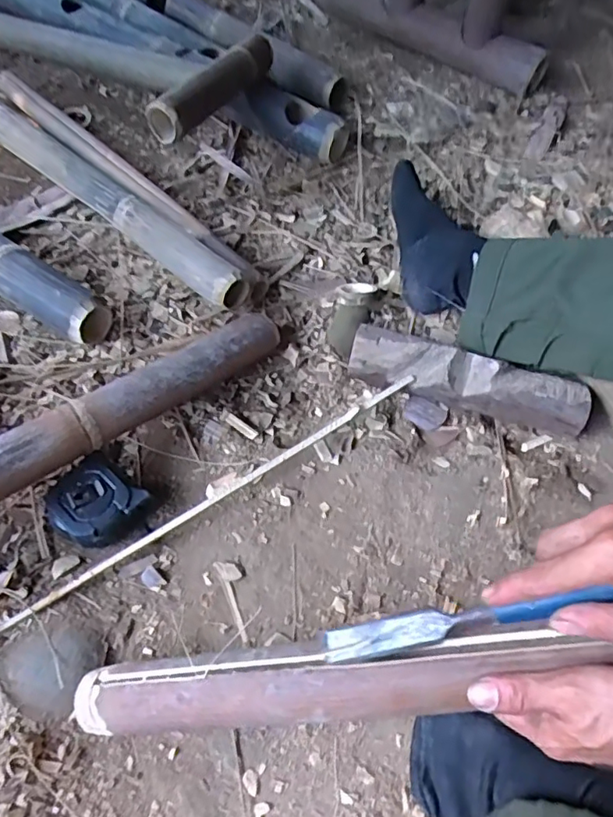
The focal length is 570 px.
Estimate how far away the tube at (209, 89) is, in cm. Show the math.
Opposite edges: (151, 131), (270, 45)
True span ~ 21.1 cm
Span in pixels = sqrt((270 - 151)**2 + (131 - 45)**2) = 147 px
Depth = focal length * true span / span in pixels = 570 * 21.1 / 147 = 81.8 cm
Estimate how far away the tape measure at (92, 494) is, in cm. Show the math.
Opposite edges: (125, 475), (63, 537)
True span ~ 8.8 cm
Span in pixels = sqrt((125 - 63)**2 + (537 - 475)**2) = 88 px
Depth = focal length * true span / span in pixels = 570 * 8.8 / 88 = 57.0 cm
